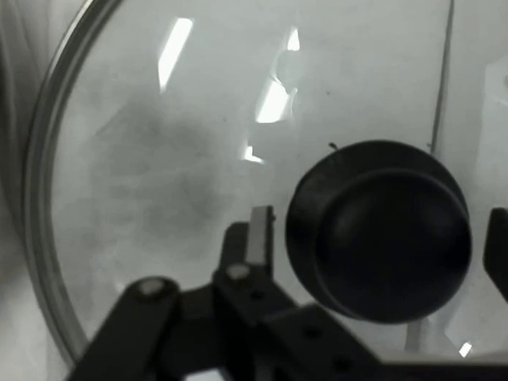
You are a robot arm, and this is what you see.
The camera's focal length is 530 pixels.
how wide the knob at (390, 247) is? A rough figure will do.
6 cm

